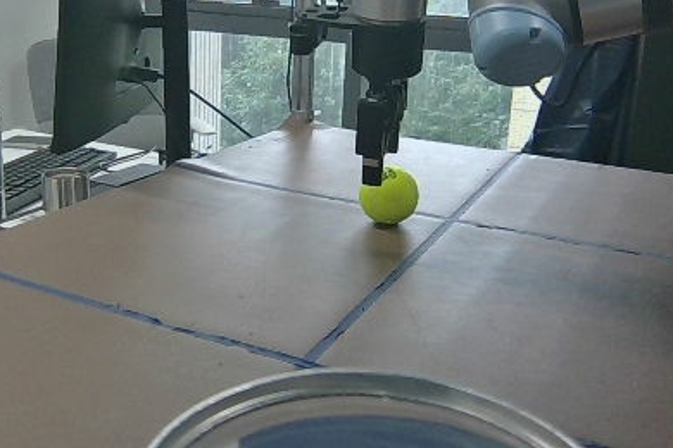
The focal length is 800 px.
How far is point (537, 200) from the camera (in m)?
1.043
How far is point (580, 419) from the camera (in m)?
0.539
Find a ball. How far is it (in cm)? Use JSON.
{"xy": [389, 202], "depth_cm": 88.7}
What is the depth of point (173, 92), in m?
1.265
